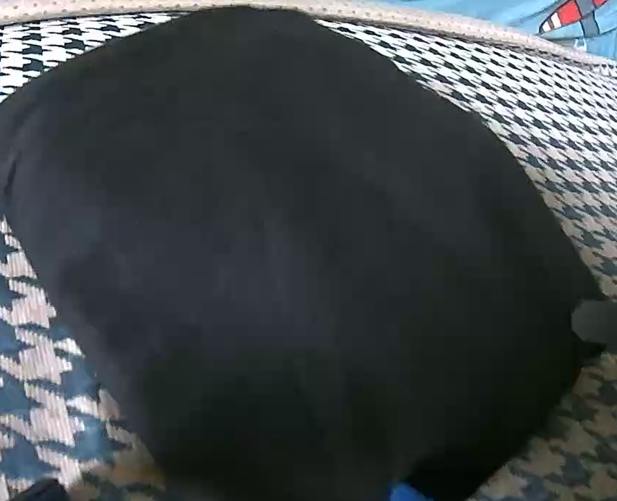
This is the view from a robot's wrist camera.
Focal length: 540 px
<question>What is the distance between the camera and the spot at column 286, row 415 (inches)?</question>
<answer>Roughly 5.9 inches from the viewpoint.</answer>
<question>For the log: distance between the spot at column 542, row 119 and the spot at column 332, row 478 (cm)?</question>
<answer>35.9 centimetres or so.</answer>
